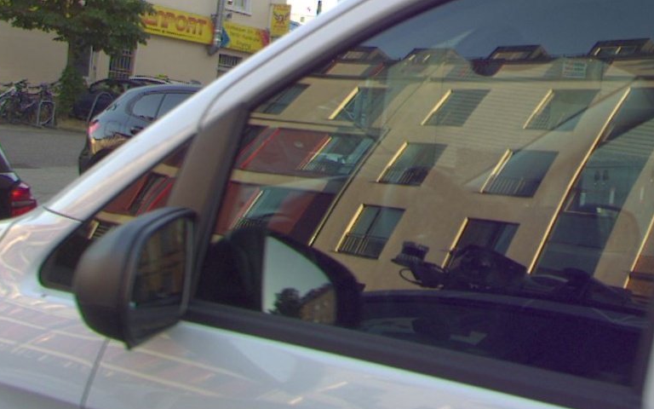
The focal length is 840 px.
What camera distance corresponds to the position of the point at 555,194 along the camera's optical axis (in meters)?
2.74

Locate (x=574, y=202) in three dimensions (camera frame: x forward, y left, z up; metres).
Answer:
(2.66, -0.82, 0.00)

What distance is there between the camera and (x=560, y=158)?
2585 mm

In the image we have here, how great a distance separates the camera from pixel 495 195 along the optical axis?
2765 mm

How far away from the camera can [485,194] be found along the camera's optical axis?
279cm

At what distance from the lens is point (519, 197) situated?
268 cm

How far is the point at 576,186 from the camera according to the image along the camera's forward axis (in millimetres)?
2668

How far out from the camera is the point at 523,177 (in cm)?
271

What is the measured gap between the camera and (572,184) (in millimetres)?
2557

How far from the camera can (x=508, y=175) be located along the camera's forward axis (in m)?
2.76
